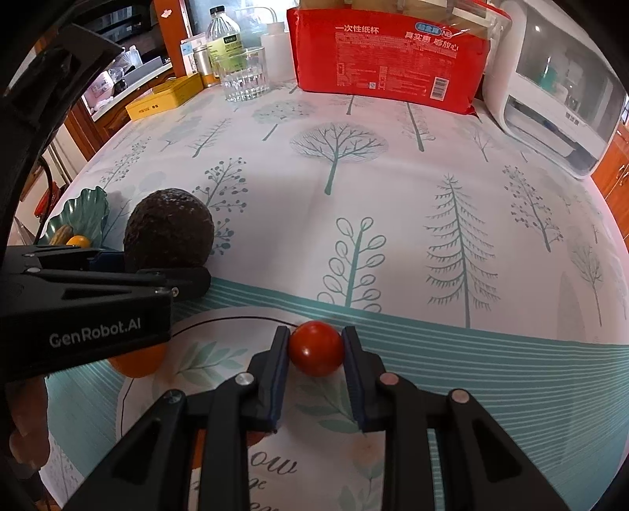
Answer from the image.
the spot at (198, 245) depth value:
12.8 centimeters
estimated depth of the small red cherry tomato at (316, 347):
10.4 centimeters
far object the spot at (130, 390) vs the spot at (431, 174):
The spot at (431, 174)
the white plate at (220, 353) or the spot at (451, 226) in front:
The white plate at (220, 353)
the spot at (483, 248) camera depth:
15.5 centimeters
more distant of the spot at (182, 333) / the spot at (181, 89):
The spot at (181, 89)
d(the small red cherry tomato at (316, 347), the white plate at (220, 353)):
6.4 centimeters
